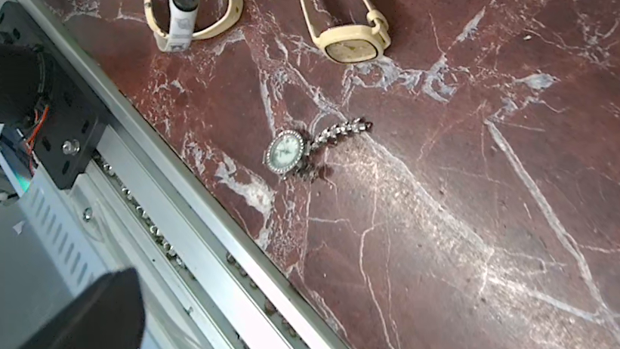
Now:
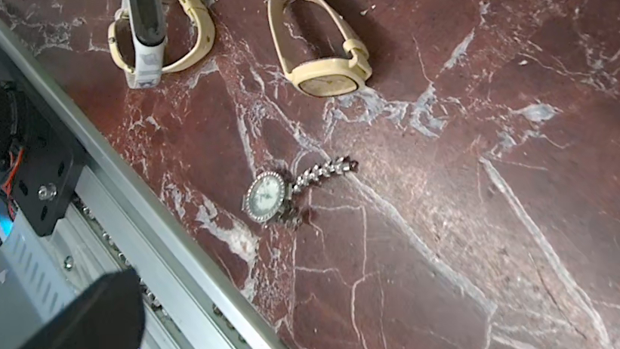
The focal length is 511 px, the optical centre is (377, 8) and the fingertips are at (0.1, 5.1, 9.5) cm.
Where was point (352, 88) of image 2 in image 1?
[371, 55]
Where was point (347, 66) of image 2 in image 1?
[371, 33]
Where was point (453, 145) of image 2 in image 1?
[461, 109]
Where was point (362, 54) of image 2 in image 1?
[383, 24]
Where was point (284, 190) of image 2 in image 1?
[302, 147]
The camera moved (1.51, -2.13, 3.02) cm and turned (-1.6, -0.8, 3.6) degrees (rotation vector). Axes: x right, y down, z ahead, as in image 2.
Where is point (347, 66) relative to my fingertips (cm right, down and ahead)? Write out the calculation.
In image 1: (371, 33)
Lens distortion: small
Without the rotation = (371, 33) rotated by (1.6, 0.8, -3.6) degrees = (379, 19)
Parallax in y = 19 - 66 = -47 px
Pixels from centre = 19 - 8 = 11 px
Depth = (focal length · move down - pixels from centre · move ahead) / parallax = (511 · (-2.13) - 11 · 3.02) / (-47) = (-1088.43 - 33.22) / (-47) = -1121.65 / (-47) = 23.9 cm
Right of the camera = (x - centre x) · depth / focal length = (347 - 377) · 23.9 / 511 = -1.4 cm
Down from the camera = (y - centre y) · depth / focal length = (66 - 8) · 23.9 / 511 = 2.7 cm
Offset = (right, down, depth) - fingertips = (-1.4, 2.7, 23.9) - (0.1, 5.1, 9.5) = (-1.5, -2.4, 14.4) cm
Is that point where the fingertips would close? no
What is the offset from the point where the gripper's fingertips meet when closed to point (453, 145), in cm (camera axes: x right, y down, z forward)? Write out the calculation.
In image 1: (461, 109)
Lens distortion: small
Without the rotation = (461, 109) rotated by (1.6, 0.8, -3.6) degrees = (474, 89)
Parallax in y = 89 - 145 = -56 px
Pixels from centre = 89 - 8 = 81 px
Depth = (focal length · move down - pixels from centre · move ahead) / parallax = (511 · (-2.13) - 81 · 3.02) / (-56) = (-1088.43 - 244.62) / (-56) = -1333.05 / (-56) = 23.8 cm
Right of the camera ≈ 3.6 cm
Down from the camera ≈ 6.0 cm
Offset = (right, down, depth) - fingertips = (3.6, 6.0, 23.8) - (0.1, 5.1, 9.5) = (3.5, 0.9, 14.3) cm
Is that point where the fingertips would close? no
